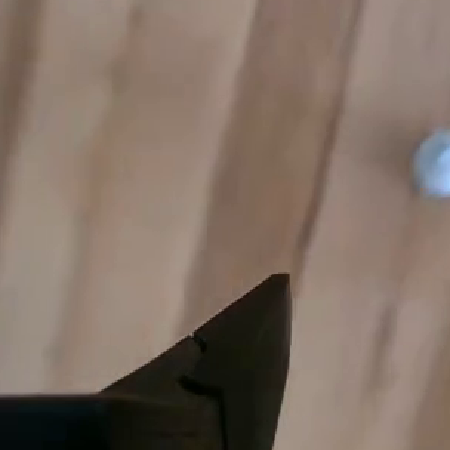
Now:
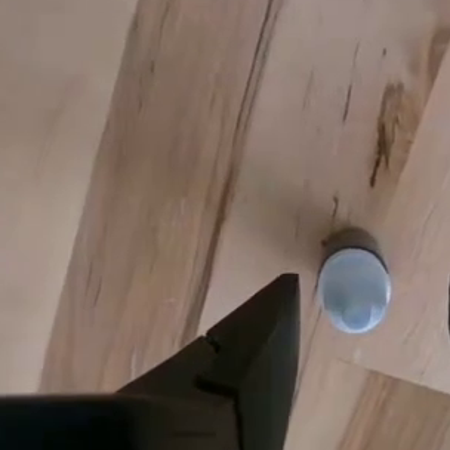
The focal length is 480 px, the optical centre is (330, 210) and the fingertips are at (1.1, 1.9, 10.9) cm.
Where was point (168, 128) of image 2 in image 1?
[287, 67]
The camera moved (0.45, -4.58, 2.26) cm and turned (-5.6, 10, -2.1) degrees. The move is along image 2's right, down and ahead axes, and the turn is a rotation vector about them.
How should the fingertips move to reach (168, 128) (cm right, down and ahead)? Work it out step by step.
Same point in image 1: (287, 67)
Lens distortion: small
Corrected for the turn = (287, 67) rotated by (5.6, -10, 2.1) degrees = (204, 5)
Disparity in y = 5 - 128 = -123 px
Pixels from centre = 5 - 210 = -205 px
Depth = (focal length * move down - pixels from centre * move ahead) / disparity = (480 * (-4.58) - (-205) * 2.26) / (-123) = (-2198.4 - (-463.3)) / (-123) = -1735.1 / (-123) = 14.1 cm
Right of the camera = (x - centre x) * depth / focal length = (168 - 330) * 14.1 / 480 = -4.8 cm
Down from the camera = (y - centre y) * depth / focal length = (128 - 210) * 14.1 / 480 = -2.4 cm
Offset = (right, down, depth) - fingertips = (-4.8, -2.4, 14.1) - (1.1, 1.9, 10.9) = (-5.9, -4.3, 3.2) cm
Between the fingers? no
